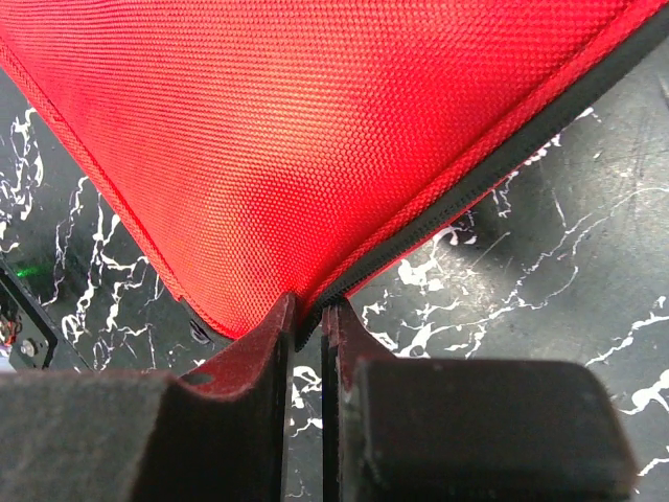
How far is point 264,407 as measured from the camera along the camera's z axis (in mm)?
60

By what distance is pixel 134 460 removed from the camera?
2.9 centimetres

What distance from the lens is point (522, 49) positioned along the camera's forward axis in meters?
0.089

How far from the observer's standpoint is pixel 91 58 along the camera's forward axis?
0.501ft

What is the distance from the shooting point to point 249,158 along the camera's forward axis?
12.9 centimetres

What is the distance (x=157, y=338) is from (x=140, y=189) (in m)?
0.215

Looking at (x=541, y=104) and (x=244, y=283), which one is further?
(x=244, y=283)

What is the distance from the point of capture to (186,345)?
1.065ft

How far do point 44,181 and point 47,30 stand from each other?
0.800ft

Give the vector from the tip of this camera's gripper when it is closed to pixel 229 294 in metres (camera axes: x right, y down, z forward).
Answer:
(-0.031, -0.002, 0.001)

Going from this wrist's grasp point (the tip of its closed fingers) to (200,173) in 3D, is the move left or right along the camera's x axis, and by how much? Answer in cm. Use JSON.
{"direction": "left", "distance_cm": 3.8}

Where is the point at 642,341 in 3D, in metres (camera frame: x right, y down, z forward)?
(0.135, 0.038, 0.179)

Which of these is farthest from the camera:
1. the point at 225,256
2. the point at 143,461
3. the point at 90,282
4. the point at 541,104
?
the point at 90,282

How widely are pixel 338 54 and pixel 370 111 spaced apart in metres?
0.017

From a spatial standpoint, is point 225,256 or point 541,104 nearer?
point 541,104

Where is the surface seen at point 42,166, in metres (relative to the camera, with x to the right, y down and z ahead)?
(-0.256, -0.077, 0.355)

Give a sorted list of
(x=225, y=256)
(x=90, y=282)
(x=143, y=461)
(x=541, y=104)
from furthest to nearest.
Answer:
1. (x=90, y=282)
2. (x=225, y=256)
3. (x=541, y=104)
4. (x=143, y=461)

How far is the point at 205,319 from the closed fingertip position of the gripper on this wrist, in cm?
4.6

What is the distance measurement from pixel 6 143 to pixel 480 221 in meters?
0.418

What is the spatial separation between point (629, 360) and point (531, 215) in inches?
3.08

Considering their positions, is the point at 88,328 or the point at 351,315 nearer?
the point at 351,315

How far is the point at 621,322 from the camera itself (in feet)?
0.593

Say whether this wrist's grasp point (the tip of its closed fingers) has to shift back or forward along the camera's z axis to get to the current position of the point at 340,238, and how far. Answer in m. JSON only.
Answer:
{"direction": "back", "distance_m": 0.025}

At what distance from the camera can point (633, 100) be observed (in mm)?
160

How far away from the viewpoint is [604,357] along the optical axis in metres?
0.188

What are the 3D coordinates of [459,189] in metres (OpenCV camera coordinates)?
(0.032, -0.017, 0.107)

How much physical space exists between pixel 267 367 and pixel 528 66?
86 millimetres
